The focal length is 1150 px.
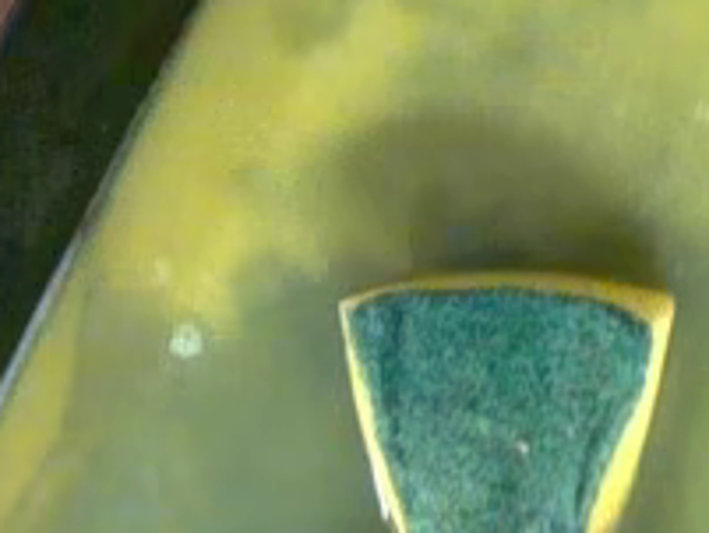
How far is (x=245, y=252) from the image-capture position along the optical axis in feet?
0.697

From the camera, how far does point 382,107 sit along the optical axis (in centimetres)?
20.8

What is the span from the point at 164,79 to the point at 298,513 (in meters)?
0.080

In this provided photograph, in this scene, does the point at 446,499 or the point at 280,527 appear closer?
the point at 446,499

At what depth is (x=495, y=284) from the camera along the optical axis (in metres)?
0.182

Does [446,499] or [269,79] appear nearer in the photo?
[446,499]

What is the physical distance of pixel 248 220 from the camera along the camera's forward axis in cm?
21.2

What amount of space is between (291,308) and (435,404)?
0.131 ft

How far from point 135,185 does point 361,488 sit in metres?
0.067

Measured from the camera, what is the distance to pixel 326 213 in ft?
0.688

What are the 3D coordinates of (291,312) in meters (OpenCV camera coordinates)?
(-0.010, 0.008, 0.211)

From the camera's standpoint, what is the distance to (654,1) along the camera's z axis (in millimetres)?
198

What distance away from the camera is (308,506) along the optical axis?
21.0cm

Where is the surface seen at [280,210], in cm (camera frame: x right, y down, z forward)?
(-1.2, -1.0, 21.1)

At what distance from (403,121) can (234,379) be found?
55 millimetres

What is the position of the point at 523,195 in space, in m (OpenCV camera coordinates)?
(0.030, -0.013, 0.203)

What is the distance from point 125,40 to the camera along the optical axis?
202mm

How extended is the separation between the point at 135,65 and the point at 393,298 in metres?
0.061

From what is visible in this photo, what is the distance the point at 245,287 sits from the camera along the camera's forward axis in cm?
21.2
